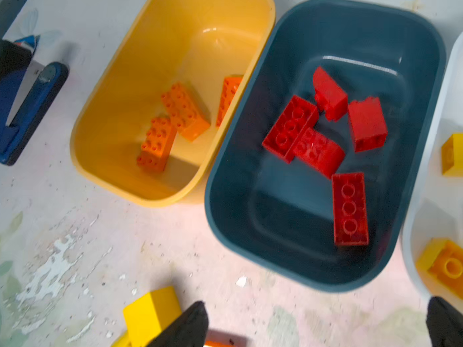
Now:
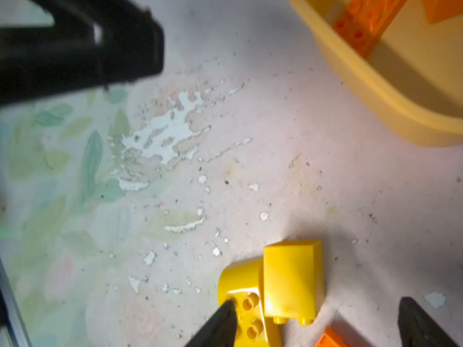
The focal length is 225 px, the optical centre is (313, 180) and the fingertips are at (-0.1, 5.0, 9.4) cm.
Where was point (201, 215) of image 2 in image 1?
[91, 316]
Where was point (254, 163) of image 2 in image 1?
[118, 261]
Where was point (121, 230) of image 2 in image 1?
out of view
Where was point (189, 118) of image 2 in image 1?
[66, 255]
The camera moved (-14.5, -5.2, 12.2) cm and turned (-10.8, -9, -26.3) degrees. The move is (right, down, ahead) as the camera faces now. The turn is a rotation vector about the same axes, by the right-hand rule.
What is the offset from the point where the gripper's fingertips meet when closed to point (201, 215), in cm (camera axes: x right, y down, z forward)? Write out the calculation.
In image 1: (91, 316)
Lens distortion: small
Without the rotation = (91, 316) rotated by (10.8, 9, 26.3) degrees = (138, 169)
Parallax in x = 138 − 201 = -63 px
Pixels from centre = 138 − 313 = -175 px
Depth = (focal length × move right − pixels from centre × move ahead) ÷ parallax = (225 × (-14.5) − (-175) × 12.2) ÷ (-63) = (-3262.5 − (-2135)) ÷ (-63) = -1127.5 ÷ (-63) = 17.9 cm
Right of the camera ≈ -8.9 cm
Down from the camera ≈ 2.6 cm
From the fingertips = (right, down, depth) − fingertips = (-8.9, 2.6, 17.9) − (-0.1, 5.0, 9.4) = (-8.8, -2.4, 8.5) cm
Between the fingers? no
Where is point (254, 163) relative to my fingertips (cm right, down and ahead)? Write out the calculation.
In image 1: (118, 261)
Lens distortion: small
Without the rotation = (118, 261) rotated by (10.8, 9, 26.3) degrees = (170, 136)
Parallax in x = 170 − 254 = -84 px
Pixels from centre = 170 − 313 = -143 px
Depth = (focal length × move right − pixels from centre × move ahead) ÷ parallax = (225 × (-14.5) − (-143) × 12.2) ÷ (-84) = (-3262.5 − (-1744.6)) ÷ (-84) = -1517.9 ÷ (-84) = 18.1 cm
Right of the camera = (x − centre x) × depth ÷ focal length = (254 − 313) × 18.1 ÷ 225 = -4.7 cm
Down from the camera = (y − centre y) × depth ÷ focal length = (163 − 180) × 18.1 ÷ 225 = -1.4 cm
From the fingertips = (right, down, depth) − fingertips = (-4.7, -1.4, 18.1) − (-0.1, 5.0, 9.4) = (-4.6, -6.4, 8.7) cm
Between the fingers? no
